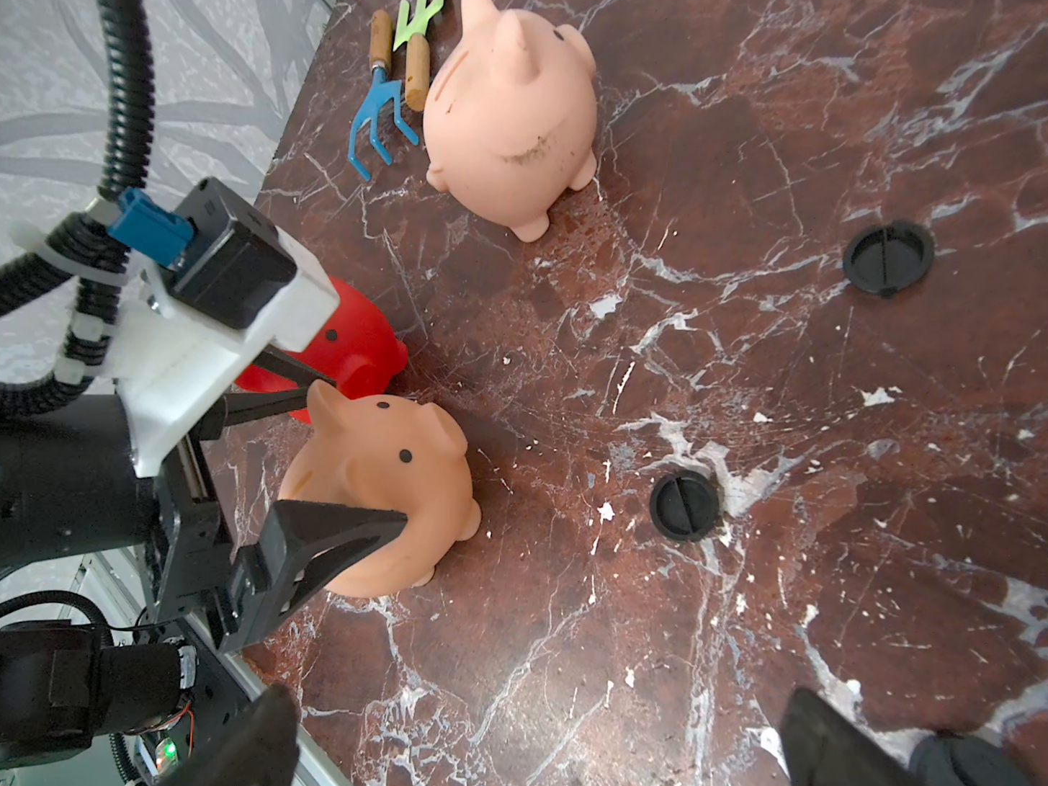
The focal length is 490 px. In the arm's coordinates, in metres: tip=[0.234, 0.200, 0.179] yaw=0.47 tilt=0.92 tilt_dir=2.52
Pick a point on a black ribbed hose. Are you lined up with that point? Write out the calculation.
Black ribbed hose: at (82, 248)
Where the gripper would land if lowered vertically: (722, 648)
Offset right in the picture ≈ -0.119 m
Offset up in the picture ≈ 0.109 m
Picture right, in the arm's axes = (cos(yaw), sin(yaw)) = (cos(0.47), sin(0.47)) = (0.892, 0.453)
Picture up, in the arm's axes = (-sin(yaw), cos(yaw)) = (-0.453, 0.892)
Move = offset right * picture right + offset up * picture up = -0.119 * (0.892, 0.453) + 0.109 * (-0.453, 0.892) = (-0.156, 0.043) m
New position = tip + move = (0.234, 0.200) + (-0.156, 0.043) = (0.078, 0.243) m
Length of the move = sqrt((-0.156)^2 + 0.043^2) = 0.162 m
Lined up (within 0.02 m)? 0.162 >= 0.02, so no
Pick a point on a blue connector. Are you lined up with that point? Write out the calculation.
Blue connector: at (158, 233)
Where the gripper would land if lowered vertically: (722, 648)
Offset right in the picture ≈ -0.105 m
Offset up in the picture ≈ 0.116 m
Picture right, in the arm's axes = (cos(yaw), sin(yaw)) = (cos(0.47), sin(0.47)) = (0.892, 0.453)
Picture up, in the arm's axes = (-sin(yaw), cos(yaw)) = (-0.453, 0.892)
Move = offset right * picture right + offset up * picture up = -0.105 * (0.892, 0.453) + 0.116 * (-0.453, 0.892) = (-0.146, 0.056) m
New position = tip + move = (0.234, 0.200) + (-0.146, 0.056) = (0.088, 0.256) m
Length of the move = sqrt((-0.146)^2 + 0.056^2) = 0.156 m
Lined up (within 0.02 m)? 0.156 >= 0.02, so no
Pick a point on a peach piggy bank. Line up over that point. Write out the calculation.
Peach piggy bank: at (509, 107)
Where the gripper would land if lowered vertically: (722, 648)
Offset right in the picture ≈ -0.069 m
Offset up in the picture ≈ 0.274 m
Picture right, in the arm's axes = (cos(yaw), sin(yaw)) = (cos(0.47), sin(0.47)) = (0.892, 0.453)
Picture up, in the arm's axes = (-sin(yaw), cos(yaw)) = (-0.453, 0.892)
Move = offset right * picture right + offset up * picture up = -0.069 * (0.892, 0.453) + 0.274 * (-0.453, 0.892) = (-0.186, 0.213) m
New position = tip + move = (0.234, 0.200) + (-0.186, 0.213) = (0.048, 0.413) m
Length of the move = sqrt((-0.186)^2 + 0.213^2) = 0.283 m
Lined up to begin with (within 0.02 m)? 0.283 >= 0.02, so no
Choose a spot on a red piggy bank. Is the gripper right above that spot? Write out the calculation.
Red piggy bank: at (356, 350)
Where the gripper would land if lowered vertically: (722, 648)
Offset right in the picture ≈ -0.211 m
Offset up in the picture ≈ 0.174 m
Picture right, in the arm's axes = (cos(yaw), sin(yaw)) = (cos(0.47), sin(0.47)) = (0.892, 0.453)
Picture up, in the arm's axes = (-sin(yaw), cos(yaw)) = (-0.453, 0.892)
Move = offset right * picture right + offset up * picture up = -0.211 * (0.892, 0.453) + 0.174 * (-0.453, 0.892) = (-0.267, 0.060) m
New position = tip + move = (0.234, 0.200) + (-0.267, 0.060) = (-0.033, 0.260) m
Length of the move = sqrt((-0.267)^2 + 0.060^2) = 0.274 m
Lined up (within 0.02 m)? 0.274 >= 0.02, so no
